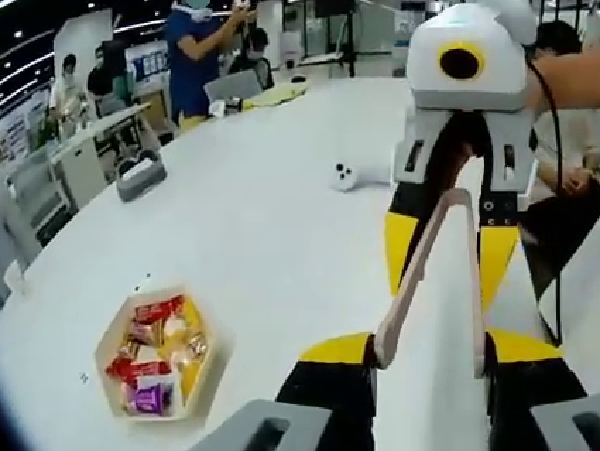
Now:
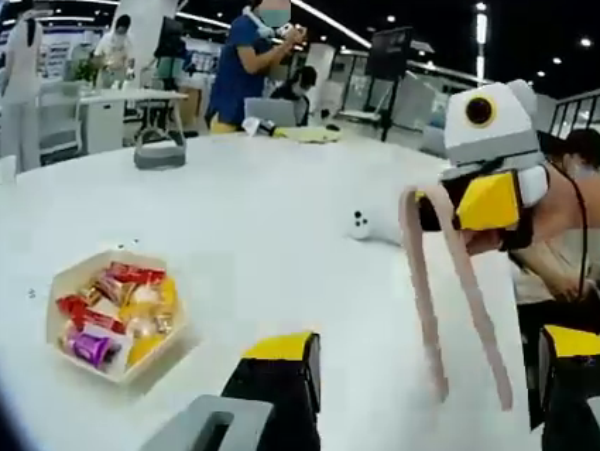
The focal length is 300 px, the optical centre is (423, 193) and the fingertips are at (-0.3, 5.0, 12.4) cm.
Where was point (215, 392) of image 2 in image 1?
[268, 396]
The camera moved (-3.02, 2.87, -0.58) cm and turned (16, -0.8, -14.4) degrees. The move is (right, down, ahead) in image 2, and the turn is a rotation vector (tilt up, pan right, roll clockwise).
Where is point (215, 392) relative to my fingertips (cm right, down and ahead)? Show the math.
Same point in image 1: (268, 396)
Lens distortion: too large to triangulate
Depth ~ 17.7 cm
Right of the camera ~ -19.0 cm
Down from the camera ~ 18.1 cm
Offset = (right, down, depth) - fingertips = (-19.0, 18.1, 17.7) - (-0.3, 5.0, 12.4) = (-18.7, 13.1, 5.3) cm
Between the fingers? no
